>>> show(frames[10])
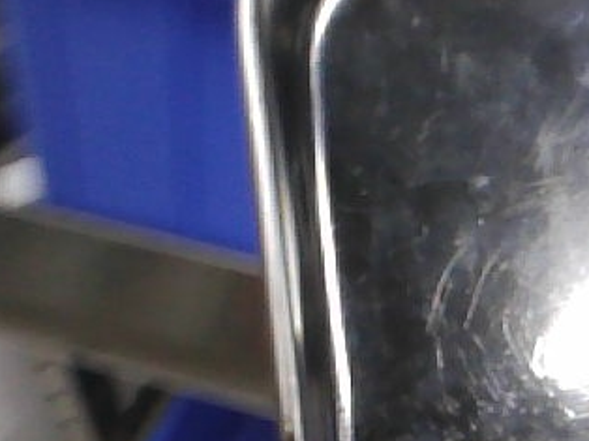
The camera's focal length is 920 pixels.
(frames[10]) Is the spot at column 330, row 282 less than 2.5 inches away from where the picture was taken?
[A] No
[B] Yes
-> [A] No
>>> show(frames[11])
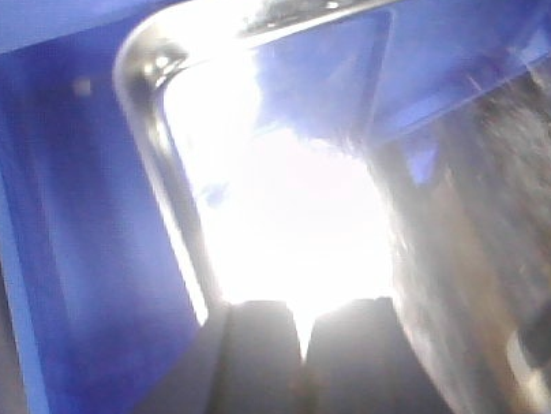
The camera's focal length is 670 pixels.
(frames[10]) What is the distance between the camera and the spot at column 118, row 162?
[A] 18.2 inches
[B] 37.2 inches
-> [A] 18.2 inches
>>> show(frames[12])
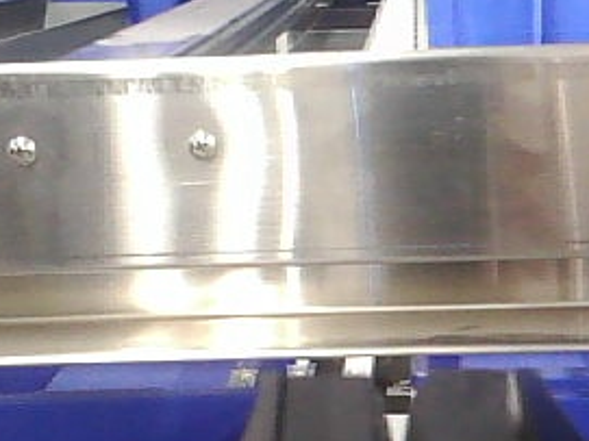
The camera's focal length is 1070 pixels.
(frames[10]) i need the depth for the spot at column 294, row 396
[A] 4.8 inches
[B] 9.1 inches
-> [A] 4.8 inches
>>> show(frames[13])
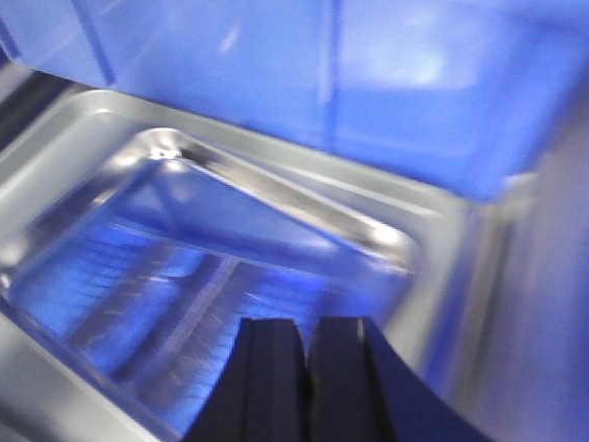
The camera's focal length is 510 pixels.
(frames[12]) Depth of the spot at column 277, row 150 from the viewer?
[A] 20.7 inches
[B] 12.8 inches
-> [B] 12.8 inches
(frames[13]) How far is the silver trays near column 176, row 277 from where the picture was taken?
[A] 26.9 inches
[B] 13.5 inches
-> [B] 13.5 inches
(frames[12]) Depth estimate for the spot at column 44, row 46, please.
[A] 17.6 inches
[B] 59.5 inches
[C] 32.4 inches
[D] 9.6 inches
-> [A] 17.6 inches
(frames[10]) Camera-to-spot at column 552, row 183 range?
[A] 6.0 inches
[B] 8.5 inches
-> [A] 6.0 inches
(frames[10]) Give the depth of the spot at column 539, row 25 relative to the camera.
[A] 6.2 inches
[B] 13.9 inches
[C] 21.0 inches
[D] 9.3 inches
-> [A] 6.2 inches
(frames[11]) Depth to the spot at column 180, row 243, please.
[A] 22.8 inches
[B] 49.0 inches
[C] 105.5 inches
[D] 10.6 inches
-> [D] 10.6 inches
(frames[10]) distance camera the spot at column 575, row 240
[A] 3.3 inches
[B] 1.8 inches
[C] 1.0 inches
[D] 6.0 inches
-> [D] 6.0 inches
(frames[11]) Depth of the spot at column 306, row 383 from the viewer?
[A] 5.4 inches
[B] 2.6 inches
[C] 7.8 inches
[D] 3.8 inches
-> [D] 3.8 inches
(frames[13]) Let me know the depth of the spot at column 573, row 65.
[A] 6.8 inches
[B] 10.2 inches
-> [B] 10.2 inches
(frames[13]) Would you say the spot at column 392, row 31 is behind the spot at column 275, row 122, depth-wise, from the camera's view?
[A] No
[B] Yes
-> [A] No
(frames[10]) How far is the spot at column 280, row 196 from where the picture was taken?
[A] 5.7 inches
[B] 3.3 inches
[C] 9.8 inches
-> [A] 5.7 inches
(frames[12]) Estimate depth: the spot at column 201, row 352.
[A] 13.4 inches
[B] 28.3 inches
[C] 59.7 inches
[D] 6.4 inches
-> [A] 13.4 inches
